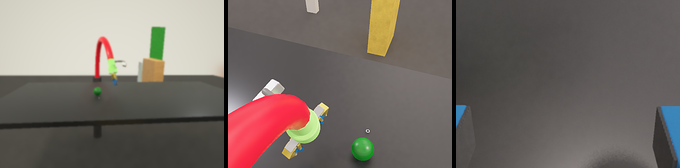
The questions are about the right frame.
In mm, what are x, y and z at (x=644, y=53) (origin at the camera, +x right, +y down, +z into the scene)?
(43, -17, 216)

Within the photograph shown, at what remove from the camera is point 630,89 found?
21.9cm

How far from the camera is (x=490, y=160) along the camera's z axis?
21.0 centimetres

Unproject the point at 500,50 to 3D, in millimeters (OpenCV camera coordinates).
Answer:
(-34, -17, 196)

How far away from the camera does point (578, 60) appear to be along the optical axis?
0.207 meters

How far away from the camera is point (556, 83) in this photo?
0.681ft

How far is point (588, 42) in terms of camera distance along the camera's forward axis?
20.6 centimetres

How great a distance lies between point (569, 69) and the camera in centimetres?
20.7

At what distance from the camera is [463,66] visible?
7.61 inches

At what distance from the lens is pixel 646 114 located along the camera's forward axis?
226mm

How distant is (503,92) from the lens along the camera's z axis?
20.2 cm
